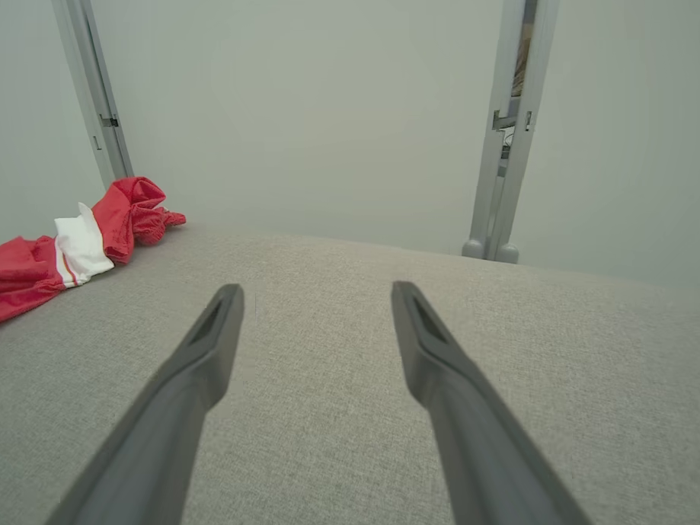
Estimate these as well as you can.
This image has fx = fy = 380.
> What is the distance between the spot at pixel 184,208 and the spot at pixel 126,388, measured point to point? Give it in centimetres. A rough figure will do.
Approximately 90 cm
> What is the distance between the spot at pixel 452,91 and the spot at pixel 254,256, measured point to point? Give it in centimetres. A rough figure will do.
Approximately 52 cm
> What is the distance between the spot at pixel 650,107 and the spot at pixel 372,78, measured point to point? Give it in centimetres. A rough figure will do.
Approximately 48 cm
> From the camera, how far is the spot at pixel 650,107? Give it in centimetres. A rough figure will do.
Approximately 66 cm
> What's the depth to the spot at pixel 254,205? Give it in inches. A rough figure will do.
Approximately 39 in
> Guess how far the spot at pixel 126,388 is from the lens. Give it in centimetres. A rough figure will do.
Approximately 28 cm
